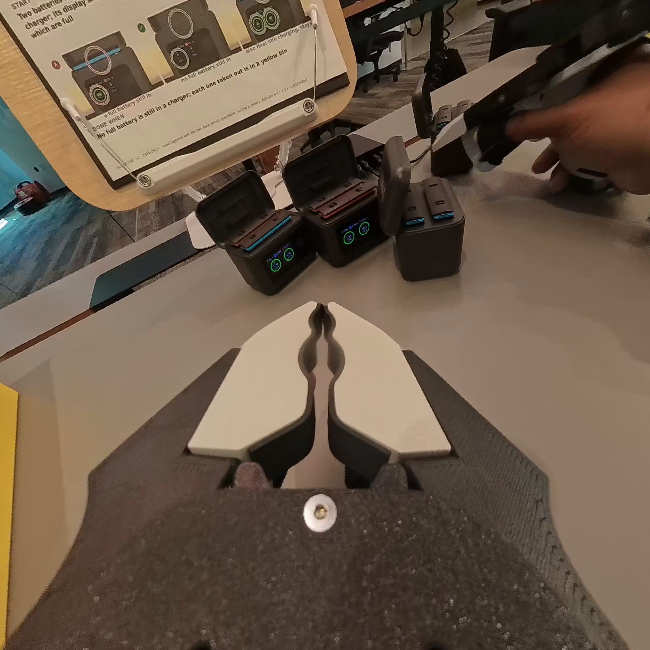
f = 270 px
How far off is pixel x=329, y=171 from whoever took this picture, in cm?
26.9 cm
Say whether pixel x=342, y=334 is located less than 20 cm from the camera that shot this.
yes
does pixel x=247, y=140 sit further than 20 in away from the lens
no
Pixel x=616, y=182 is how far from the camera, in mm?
198 mm
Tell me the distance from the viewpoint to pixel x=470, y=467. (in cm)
6.1 cm
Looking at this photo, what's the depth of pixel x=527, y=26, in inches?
33.8 in
